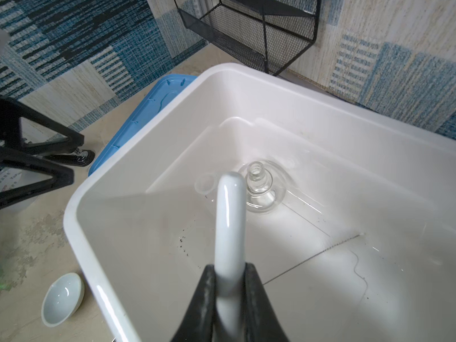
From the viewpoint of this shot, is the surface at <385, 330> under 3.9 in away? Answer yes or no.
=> No
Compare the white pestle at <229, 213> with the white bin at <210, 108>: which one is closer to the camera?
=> The white pestle
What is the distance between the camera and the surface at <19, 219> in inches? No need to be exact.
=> ~17 in
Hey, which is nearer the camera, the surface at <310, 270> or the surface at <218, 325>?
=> The surface at <218, 325>
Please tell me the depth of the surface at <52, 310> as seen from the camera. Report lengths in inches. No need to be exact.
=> ~12 in
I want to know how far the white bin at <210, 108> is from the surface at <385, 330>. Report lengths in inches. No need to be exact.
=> ~12 in
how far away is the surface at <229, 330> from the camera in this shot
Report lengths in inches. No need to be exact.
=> ~3 in
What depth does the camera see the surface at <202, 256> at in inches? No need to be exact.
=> ~12 in
